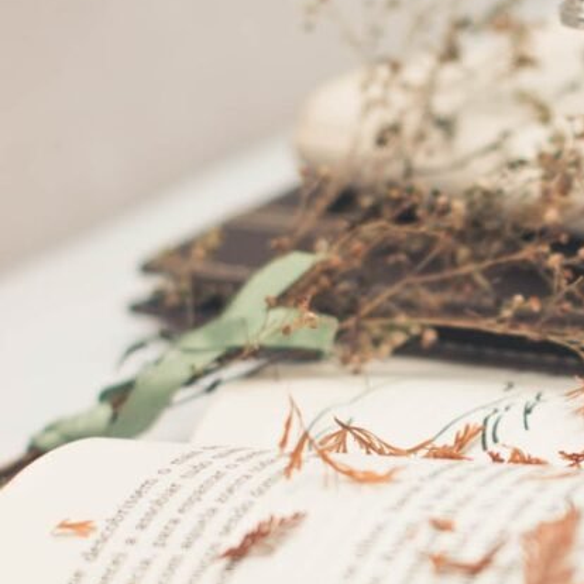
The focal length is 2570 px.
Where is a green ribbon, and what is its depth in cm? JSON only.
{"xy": [202, 356], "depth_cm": 44.9}
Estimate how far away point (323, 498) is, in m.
0.373
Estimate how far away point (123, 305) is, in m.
0.531
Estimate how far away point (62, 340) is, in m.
0.515
